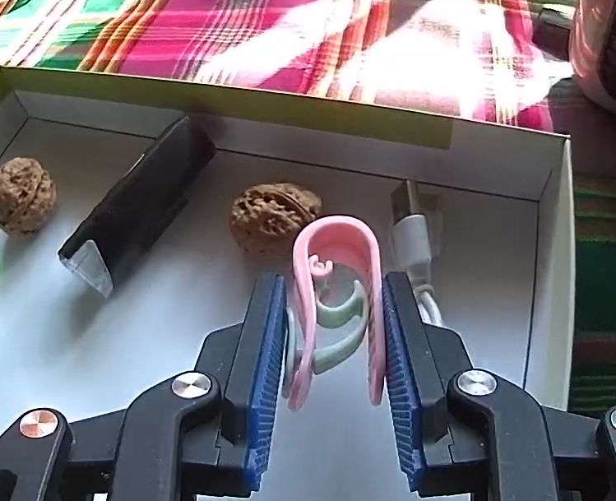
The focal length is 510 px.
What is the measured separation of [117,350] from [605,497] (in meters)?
0.146

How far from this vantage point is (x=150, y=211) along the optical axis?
16.2 centimetres

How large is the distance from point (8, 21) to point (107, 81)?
0.188m

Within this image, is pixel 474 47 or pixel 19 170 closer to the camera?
pixel 19 170

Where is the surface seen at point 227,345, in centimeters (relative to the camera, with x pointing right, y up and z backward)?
(-1.5, -1.8, -9.4)

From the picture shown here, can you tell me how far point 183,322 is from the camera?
0.535 ft

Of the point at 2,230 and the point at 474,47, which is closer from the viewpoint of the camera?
the point at 2,230

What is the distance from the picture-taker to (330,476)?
13.5 centimetres

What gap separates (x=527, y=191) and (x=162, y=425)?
0.141 meters

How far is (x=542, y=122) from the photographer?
187 millimetres

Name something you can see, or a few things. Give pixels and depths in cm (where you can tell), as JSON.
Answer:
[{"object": "pink clip", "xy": [338, 235], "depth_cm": 13.1}, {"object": "white cable", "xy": [417, 246]}]

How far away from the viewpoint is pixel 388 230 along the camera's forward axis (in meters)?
0.166

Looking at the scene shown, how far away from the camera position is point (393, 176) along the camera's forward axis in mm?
177

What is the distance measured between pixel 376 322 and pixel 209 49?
0.566ft

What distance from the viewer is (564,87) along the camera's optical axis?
0.194 meters

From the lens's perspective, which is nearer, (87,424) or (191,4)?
(87,424)

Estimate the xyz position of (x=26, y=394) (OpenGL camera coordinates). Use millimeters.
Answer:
(-98, -55, -155)

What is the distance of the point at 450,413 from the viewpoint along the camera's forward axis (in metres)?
0.078
